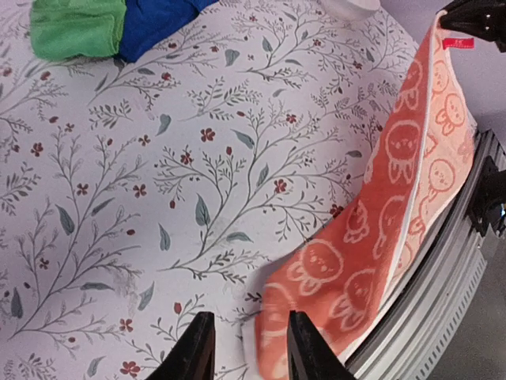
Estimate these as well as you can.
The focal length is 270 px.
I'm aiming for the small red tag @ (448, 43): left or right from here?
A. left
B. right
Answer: B
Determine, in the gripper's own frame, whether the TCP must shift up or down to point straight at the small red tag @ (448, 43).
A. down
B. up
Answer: B
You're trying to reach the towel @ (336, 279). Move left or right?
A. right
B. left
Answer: A
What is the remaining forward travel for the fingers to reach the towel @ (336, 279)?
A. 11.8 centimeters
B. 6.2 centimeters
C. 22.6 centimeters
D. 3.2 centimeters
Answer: A
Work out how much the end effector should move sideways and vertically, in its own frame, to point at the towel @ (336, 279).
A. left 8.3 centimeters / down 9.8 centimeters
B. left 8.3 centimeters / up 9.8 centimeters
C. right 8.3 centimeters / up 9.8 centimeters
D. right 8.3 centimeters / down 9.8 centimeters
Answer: D
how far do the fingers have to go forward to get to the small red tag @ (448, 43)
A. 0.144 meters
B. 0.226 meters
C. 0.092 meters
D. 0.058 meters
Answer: B
